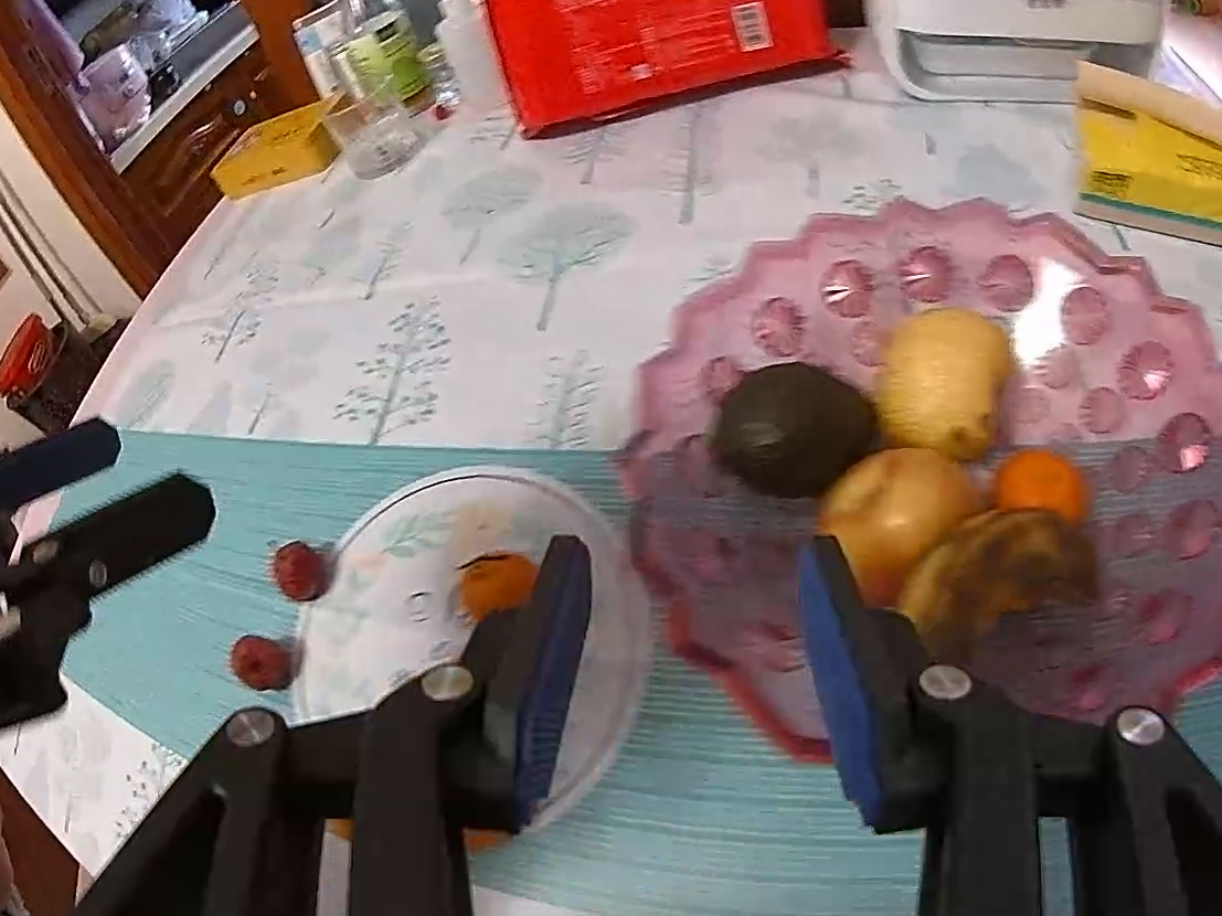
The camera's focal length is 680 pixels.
Measuring sideways from the large orange @ (1035,477), which edge of the frame, left or right, could a ruler reach in the shortest distance?
Answer:
right
To bring the avocado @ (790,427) horizontally closer to the large orange @ (1035,477), is moving it rightward in the image the wrong way?
Answer:
no
To move the apple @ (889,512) to the centre of the picture, should it be slid right or left?
Answer:
left
If the camera panned right, would the apple's distance from the centre of the view grow?
Answer:
no
